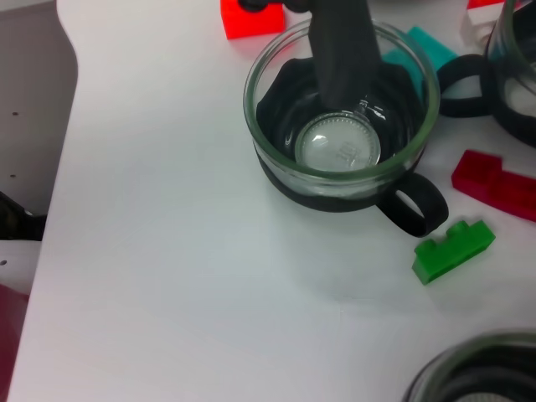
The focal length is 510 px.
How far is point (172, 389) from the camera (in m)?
0.210
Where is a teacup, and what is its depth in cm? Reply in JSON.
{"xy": [341, 142], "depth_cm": 24.3}
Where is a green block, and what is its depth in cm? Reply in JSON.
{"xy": [454, 250], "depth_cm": 20.7}
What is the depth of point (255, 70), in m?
0.214
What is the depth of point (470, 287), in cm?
21.2
